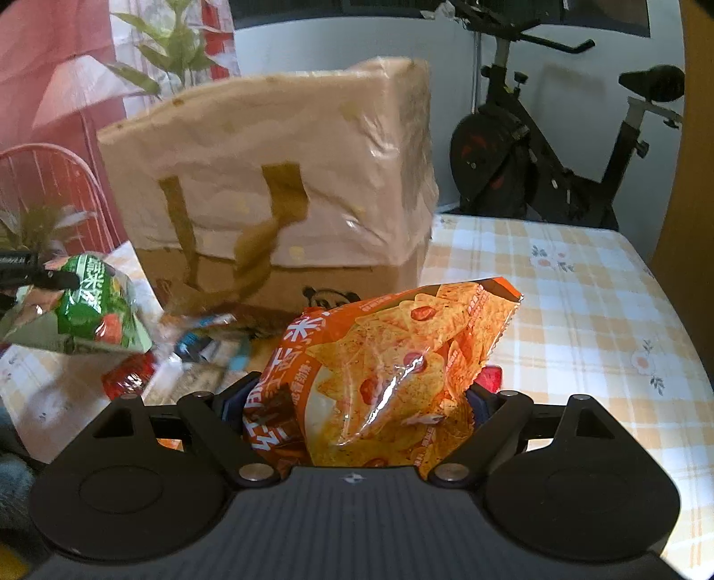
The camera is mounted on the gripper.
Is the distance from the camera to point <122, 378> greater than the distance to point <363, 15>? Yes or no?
no

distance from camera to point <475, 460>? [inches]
2.3 inches

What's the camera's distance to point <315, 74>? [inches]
5.9 inches

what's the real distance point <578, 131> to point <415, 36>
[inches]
31.9 inches

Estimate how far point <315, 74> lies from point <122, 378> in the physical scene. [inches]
12.0 inches

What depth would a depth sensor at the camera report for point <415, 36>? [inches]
44.6 inches

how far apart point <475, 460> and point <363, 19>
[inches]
59.5 inches

